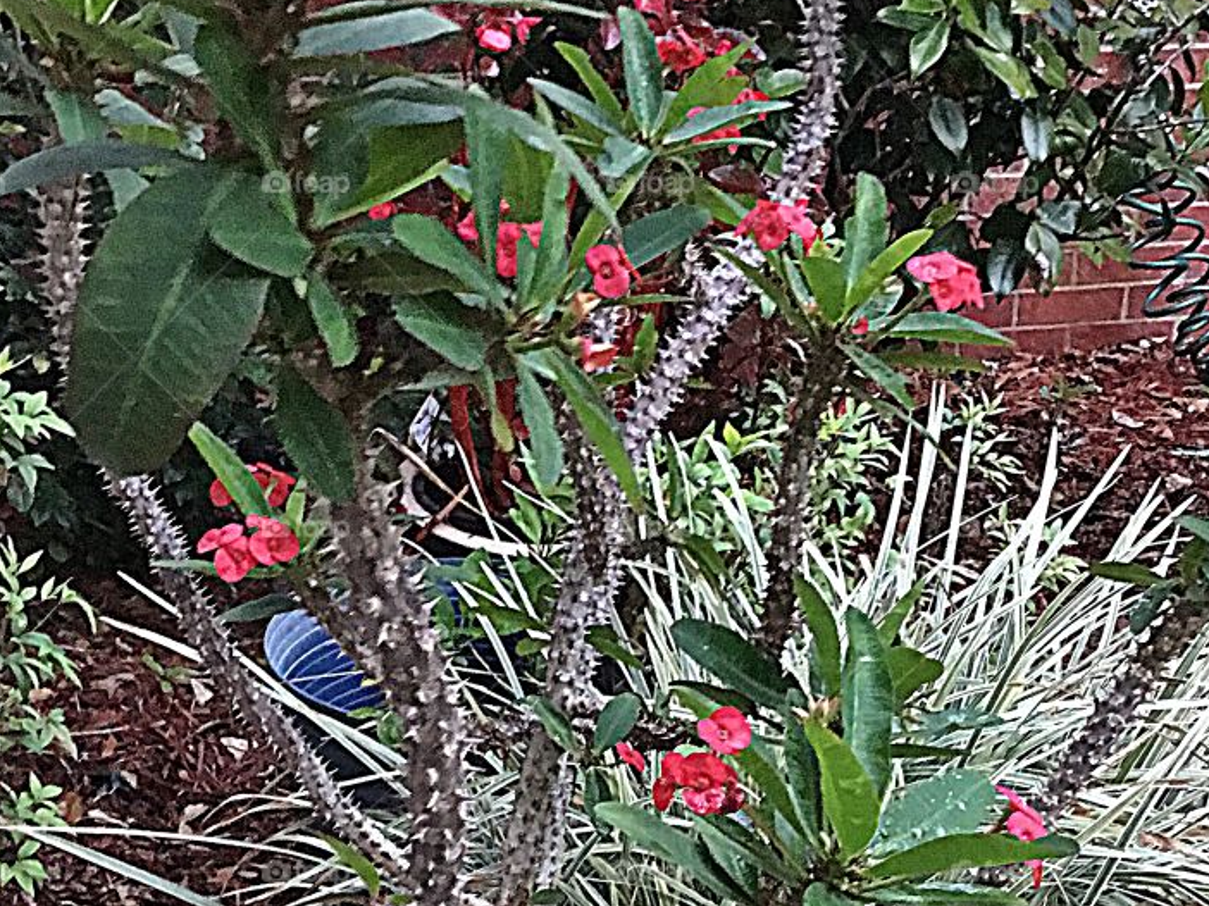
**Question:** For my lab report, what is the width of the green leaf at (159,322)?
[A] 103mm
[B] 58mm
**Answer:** B

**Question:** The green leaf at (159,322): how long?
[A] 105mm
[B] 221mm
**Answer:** A

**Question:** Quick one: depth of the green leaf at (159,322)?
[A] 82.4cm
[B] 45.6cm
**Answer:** A

